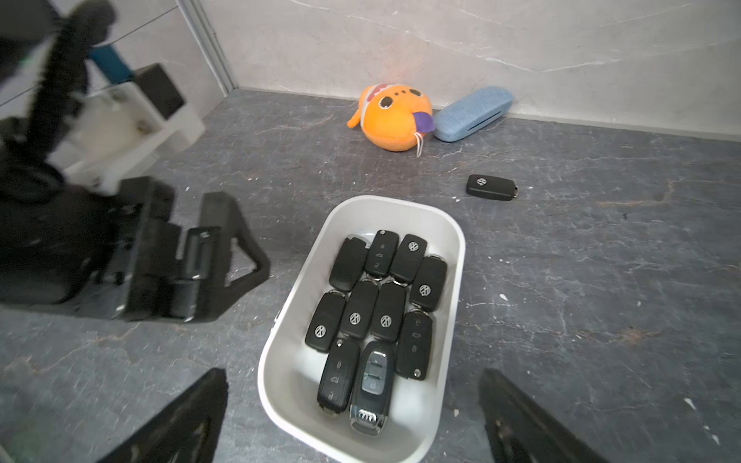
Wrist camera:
### Should someone who says the orange plush appears left of the gripper in the wrist camera view be corrected?
yes

### Measuring in pixels up from the bottom edge of the photo, is the orange plush at a lesser height than the black VW car key at (415, 338)?
no

### To extend this photo's scene beyond the orange plush, continuing away from the gripper, should I add canvas on the left or right edge?
right

